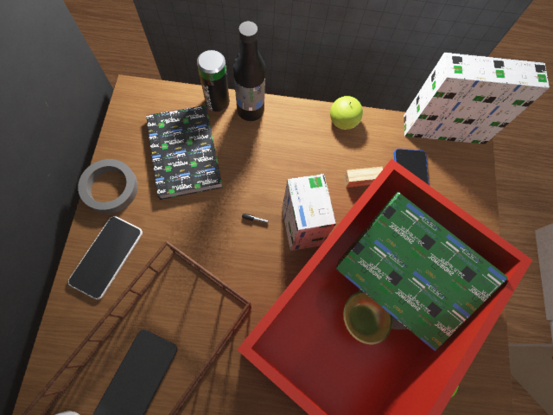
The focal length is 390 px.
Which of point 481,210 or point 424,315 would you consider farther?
point 481,210

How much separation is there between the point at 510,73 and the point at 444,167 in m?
0.219

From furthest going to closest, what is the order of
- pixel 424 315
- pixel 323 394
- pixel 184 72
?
pixel 184 72 → pixel 323 394 → pixel 424 315

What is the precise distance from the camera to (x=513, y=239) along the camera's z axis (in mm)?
1753

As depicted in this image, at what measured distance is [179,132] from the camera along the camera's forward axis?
79.4cm

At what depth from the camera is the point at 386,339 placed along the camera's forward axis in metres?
0.697

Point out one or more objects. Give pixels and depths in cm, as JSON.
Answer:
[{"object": "block", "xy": [361, 176], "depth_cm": 77.0}, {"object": "box", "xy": [419, 271], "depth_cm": 59.5}, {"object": "bowl", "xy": [366, 319], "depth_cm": 68.7}]

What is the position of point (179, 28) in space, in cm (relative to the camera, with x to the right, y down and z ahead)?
(-24.6, -45.4, 97.6)

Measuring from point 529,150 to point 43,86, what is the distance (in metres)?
2.071

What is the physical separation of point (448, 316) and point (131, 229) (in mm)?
573

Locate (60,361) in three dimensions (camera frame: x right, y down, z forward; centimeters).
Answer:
(-37.0, 26.5, 66.3)

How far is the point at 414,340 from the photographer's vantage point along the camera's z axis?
699mm

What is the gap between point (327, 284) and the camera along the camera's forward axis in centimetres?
72.5

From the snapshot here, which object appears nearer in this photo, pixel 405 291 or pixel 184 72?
pixel 405 291

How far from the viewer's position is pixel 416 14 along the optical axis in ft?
2.796

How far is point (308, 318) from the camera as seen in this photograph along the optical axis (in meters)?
0.703

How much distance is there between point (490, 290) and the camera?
574 mm

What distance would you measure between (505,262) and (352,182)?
298 mm
